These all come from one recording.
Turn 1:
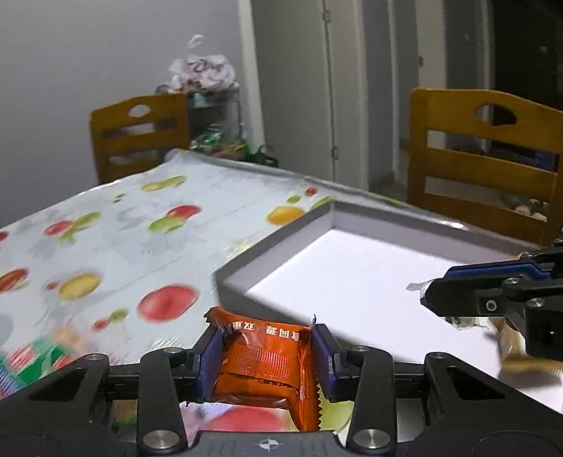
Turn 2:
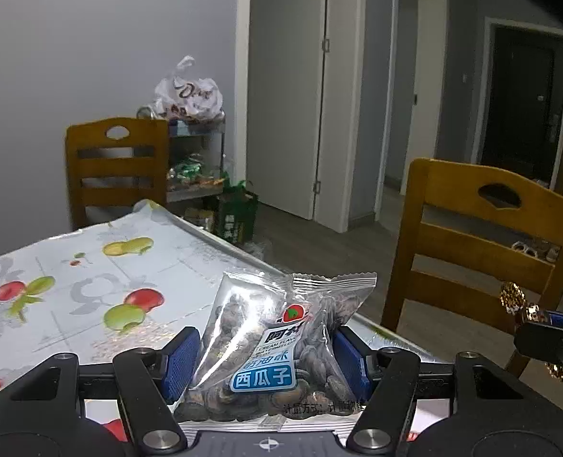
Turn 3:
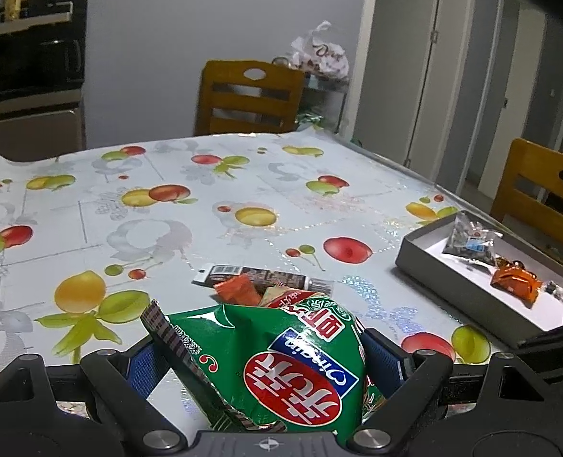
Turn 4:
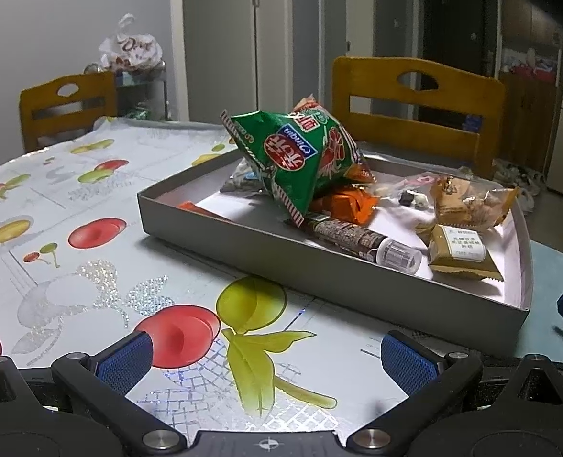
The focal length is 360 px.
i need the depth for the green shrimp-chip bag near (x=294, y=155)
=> Looks like 28.0 cm.
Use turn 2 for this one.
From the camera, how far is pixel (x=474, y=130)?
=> It's 350.3 cm away.
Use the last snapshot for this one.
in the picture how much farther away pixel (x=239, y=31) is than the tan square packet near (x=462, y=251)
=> Around 212.1 cm, I think.
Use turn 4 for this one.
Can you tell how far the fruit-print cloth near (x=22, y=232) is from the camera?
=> Maybe 31.6 cm.
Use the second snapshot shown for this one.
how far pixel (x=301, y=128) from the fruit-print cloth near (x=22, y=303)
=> I'd say 236.7 cm.
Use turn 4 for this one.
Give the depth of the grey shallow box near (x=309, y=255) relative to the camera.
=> Around 21.9 cm.
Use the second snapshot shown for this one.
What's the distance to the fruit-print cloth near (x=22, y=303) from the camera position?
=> Around 40.2 cm.
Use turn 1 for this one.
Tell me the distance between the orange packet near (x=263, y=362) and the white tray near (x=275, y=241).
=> Just about 22.6 cm.
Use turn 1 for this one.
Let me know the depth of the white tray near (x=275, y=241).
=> The white tray near (x=275, y=241) sits about 35.6 cm away.
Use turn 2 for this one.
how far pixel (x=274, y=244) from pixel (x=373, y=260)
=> Around 64.8 cm.
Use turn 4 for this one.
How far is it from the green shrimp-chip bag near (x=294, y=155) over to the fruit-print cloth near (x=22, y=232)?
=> It comes to 30.0 cm.
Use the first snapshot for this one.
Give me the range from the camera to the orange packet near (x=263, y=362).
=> About 13.3 cm from the camera.
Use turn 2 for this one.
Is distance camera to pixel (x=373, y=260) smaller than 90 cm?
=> no
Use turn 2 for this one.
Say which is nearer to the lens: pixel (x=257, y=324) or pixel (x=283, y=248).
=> Looks like pixel (x=257, y=324).
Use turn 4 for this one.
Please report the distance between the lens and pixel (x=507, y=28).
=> The depth is 261.8 cm.
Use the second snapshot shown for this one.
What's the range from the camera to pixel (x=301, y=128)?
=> Roughly 255.9 cm from the viewpoint.
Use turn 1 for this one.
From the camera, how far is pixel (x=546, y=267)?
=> Depth: 13.7 cm.
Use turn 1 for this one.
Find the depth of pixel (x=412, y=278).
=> 32.9 cm or so.
